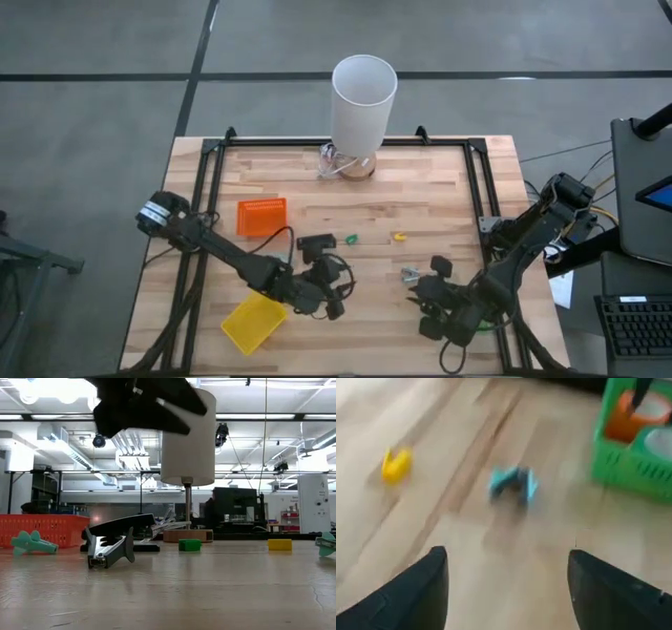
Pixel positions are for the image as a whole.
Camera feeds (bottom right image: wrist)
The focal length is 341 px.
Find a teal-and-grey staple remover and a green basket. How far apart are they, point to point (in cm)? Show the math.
Teal-and-grey staple remover: pixel (514, 484), depth ≈ 33.7 cm
Green basket: pixel (642, 474), depth ≈ 33.3 cm
Difference across the image ≈ 12.6 cm
Depth difference = 33.7 - 33.3 = 0.4 cm
Total distance = √(difference across the image² + depth difference²) = √(12.6² + 0.4²) = 12.6 cm
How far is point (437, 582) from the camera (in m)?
0.087
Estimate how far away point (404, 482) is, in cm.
33.6
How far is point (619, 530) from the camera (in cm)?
31.9
